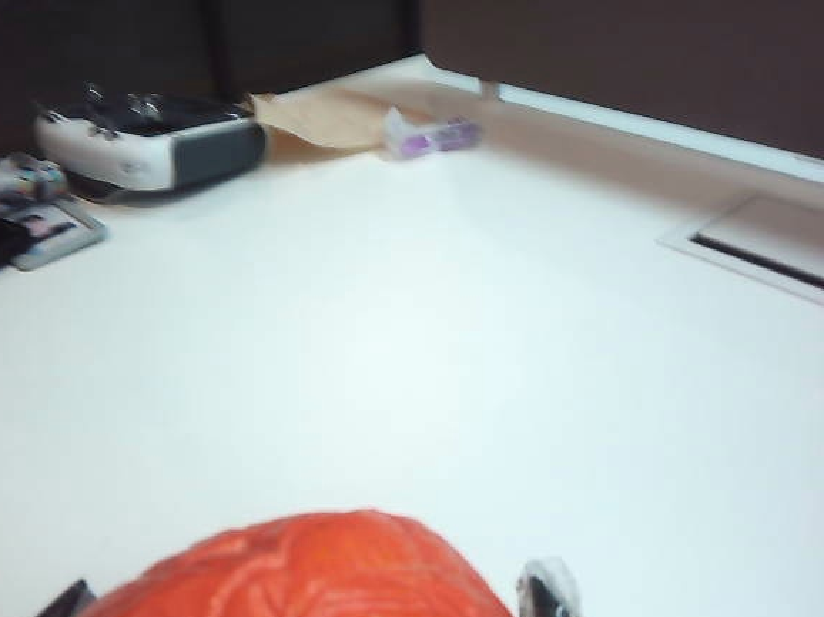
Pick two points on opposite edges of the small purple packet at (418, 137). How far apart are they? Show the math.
Physical size ≈ 8.3 cm
Edges: (384, 131), (472, 147)
Size in pixels = √((472 − 384)² + (147 − 131)²) = 89 px
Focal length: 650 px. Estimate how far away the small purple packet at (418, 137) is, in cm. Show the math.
Depth = focal length × physical size ÷ size in pixels = 650 × 8.3 ÷ 89 = 60.6 cm
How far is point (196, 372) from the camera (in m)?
0.355
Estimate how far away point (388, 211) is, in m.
0.502
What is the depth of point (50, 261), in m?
0.474
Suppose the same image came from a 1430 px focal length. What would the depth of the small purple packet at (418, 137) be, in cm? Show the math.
Depth = focal length × physical size ÷ size in pixels = 1430 × 8.3 ÷ 89 = 133.4 cm
